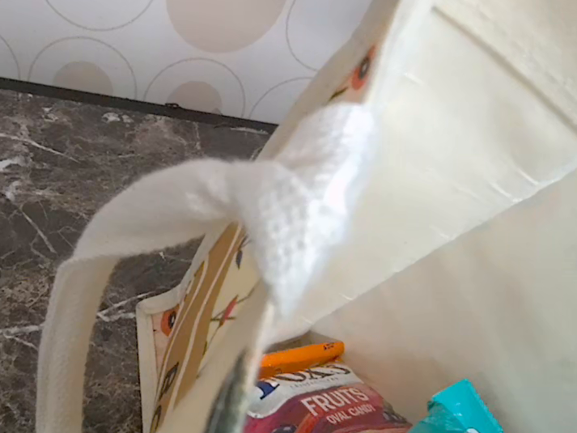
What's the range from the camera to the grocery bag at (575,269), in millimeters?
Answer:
228 mm or so.
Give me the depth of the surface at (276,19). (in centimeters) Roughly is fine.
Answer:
Somewhere near 51 cm.
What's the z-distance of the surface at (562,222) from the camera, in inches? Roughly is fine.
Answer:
It's about 9 in away.
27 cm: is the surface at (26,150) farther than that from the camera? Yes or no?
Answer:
yes
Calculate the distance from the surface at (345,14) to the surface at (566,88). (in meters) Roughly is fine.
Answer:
~0.40 m
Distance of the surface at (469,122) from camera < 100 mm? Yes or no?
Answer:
no
